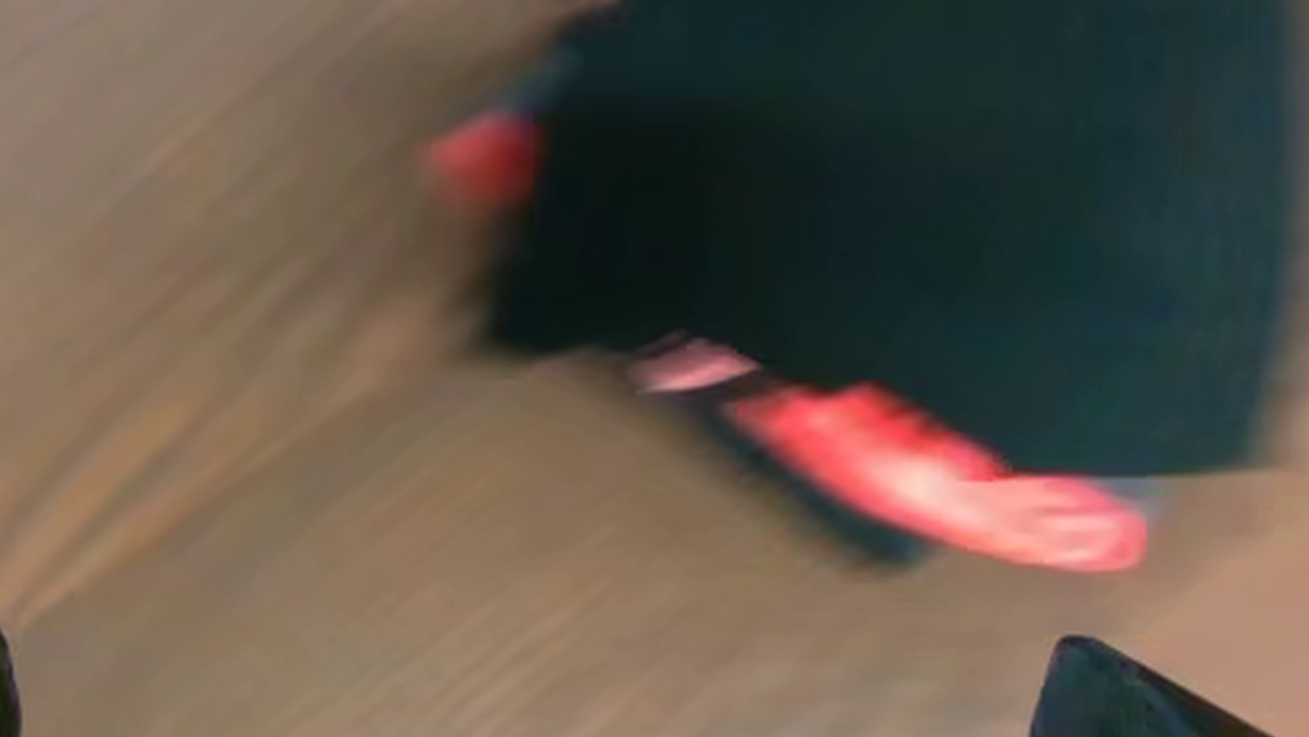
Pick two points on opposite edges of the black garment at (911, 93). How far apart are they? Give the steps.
Real span ~ 21.8 cm
Edges: (594, 22), (1298, 181)
Span in pixels = sqrt((1298 - 594)**2 + (181 - 22)**2) = 722 px
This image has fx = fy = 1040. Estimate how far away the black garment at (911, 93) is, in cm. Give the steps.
Depth = focal length * real span / span in pixels = 1040 * 21.8 / 722 = 31.4 cm
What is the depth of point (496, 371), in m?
0.328
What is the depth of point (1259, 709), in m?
0.269
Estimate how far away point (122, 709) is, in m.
0.311
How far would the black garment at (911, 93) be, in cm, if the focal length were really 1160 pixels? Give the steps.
Depth = focal length * real span / span in pixels = 1160 * 21.8 / 722 = 35.0 cm
